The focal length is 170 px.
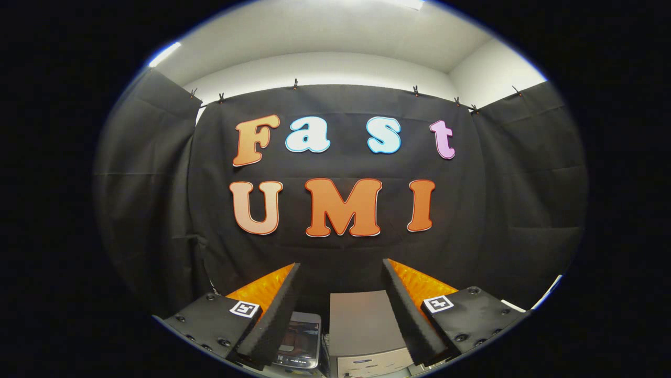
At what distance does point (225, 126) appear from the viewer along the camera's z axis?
881 mm

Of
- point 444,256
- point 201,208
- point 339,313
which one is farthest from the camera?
point 444,256

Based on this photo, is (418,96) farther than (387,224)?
Yes

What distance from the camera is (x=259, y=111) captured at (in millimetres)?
919

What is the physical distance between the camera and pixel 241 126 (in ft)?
2.933

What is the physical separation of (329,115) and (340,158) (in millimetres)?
344

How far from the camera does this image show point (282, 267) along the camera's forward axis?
84.9 cm

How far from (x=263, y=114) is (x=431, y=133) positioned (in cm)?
117.1

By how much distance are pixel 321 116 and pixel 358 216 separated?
72.8cm

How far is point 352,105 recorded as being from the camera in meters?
0.986

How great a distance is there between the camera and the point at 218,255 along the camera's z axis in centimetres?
78.3

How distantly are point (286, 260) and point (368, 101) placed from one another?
127.9cm

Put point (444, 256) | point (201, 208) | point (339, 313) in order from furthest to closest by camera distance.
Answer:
point (444, 256) → point (201, 208) → point (339, 313)

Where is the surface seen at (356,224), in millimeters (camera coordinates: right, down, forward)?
(89, 211, 899)

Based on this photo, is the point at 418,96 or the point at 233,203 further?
the point at 418,96

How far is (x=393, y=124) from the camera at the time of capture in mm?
994

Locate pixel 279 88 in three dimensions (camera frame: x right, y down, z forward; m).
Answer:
(-0.448, -0.855, 0.950)

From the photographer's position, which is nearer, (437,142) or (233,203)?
(233,203)

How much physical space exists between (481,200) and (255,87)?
2148 mm

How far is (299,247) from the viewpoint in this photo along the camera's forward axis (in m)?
0.870

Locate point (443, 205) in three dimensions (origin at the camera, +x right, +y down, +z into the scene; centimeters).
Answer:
(68.8, 11.1, 96.7)

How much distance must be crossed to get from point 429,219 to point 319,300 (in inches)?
36.09

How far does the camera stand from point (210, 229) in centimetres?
80.4
